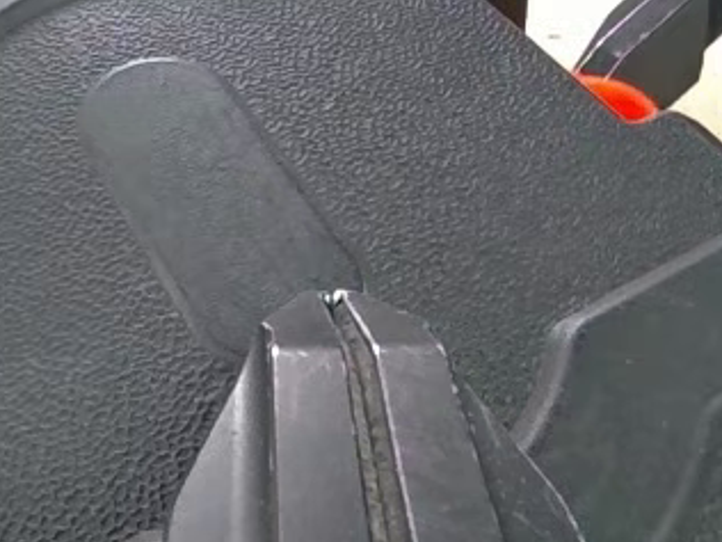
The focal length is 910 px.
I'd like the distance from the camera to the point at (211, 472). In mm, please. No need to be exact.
68 millimeters
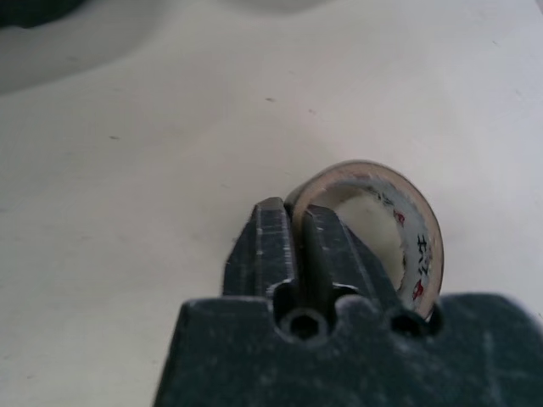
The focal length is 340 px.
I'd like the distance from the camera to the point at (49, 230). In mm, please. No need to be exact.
108 millimeters
